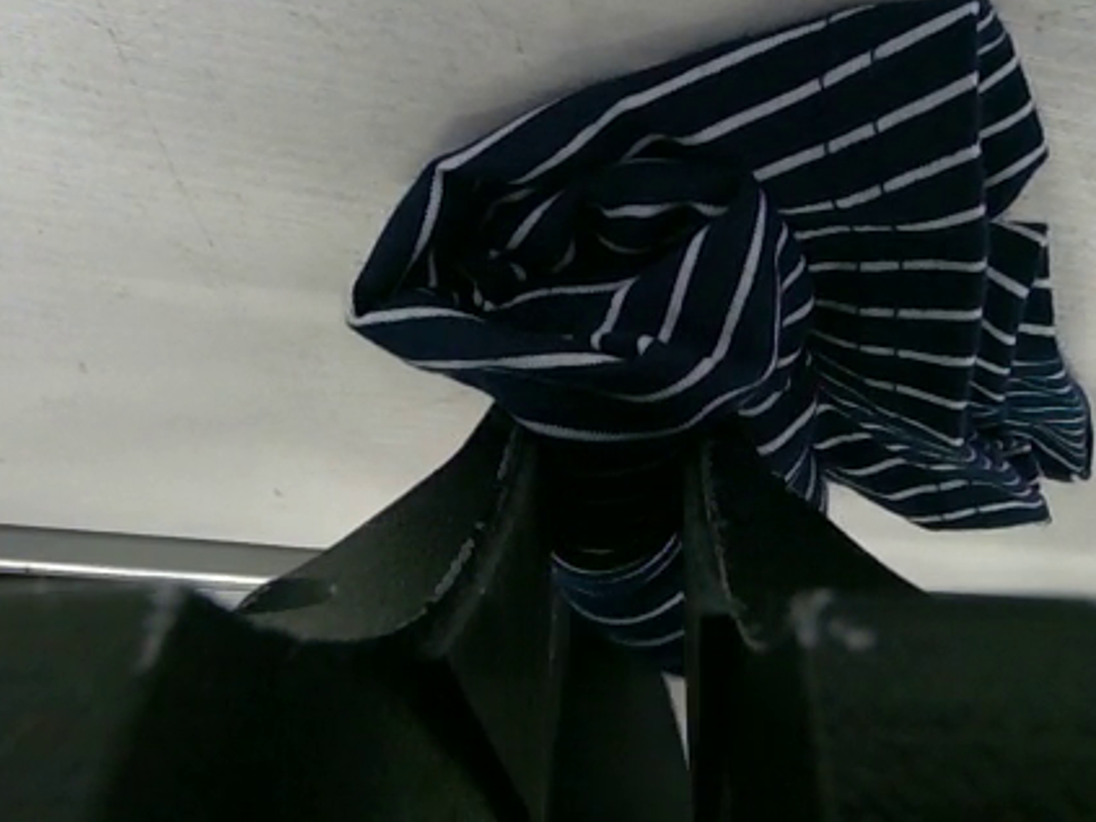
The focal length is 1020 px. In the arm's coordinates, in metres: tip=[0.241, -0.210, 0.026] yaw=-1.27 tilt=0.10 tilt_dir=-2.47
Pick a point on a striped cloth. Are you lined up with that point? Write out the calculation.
Striped cloth: pixel (750, 250)
Where the gripper would land: (631, 390)
Gap right in the picture ≈ 0.016 m
Gap up in the picture ≈ 0.034 m
Picture right, in the arm's axes = (cos(yaw), sin(yaw)) = (cos(-1.27), sin(-1.27)) = (0.296, -0.955)
Picture up, in the arm's axes = (-sin(yaw), cos(yaw)) = (0.955, 0.296)
Move = gap right × picture right + gap up × picture up = 0.016 × (0.296, -0.955) + 0.034 × (0.955, 0.296) = (0.037, -0.005) m
New position = tip + move = (0.241, -0.210) + (0.037, -0.005) = (0.278, -0.215) m
Length of the move = √(0.037² + (-0.005)²) = 0.037 m
Lined up (within 0.02 m)? 0.037 ≥ 0.02, so no
